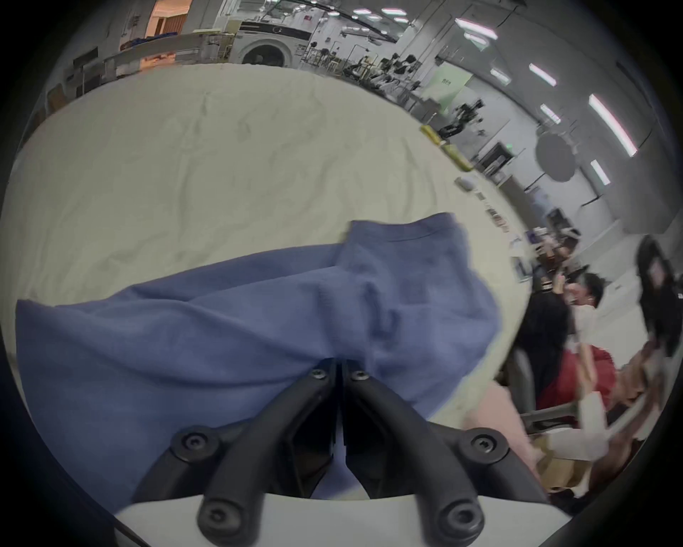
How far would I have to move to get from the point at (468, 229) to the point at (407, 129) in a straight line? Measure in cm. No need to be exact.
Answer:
44
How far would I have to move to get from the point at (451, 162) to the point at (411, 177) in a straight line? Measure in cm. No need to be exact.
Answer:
53
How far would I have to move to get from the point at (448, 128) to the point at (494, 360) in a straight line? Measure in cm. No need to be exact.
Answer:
463
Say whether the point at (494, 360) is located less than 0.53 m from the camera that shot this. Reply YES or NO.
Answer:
YES
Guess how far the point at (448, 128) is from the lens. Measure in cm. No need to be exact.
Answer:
305
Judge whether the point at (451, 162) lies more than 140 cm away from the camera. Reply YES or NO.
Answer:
NO
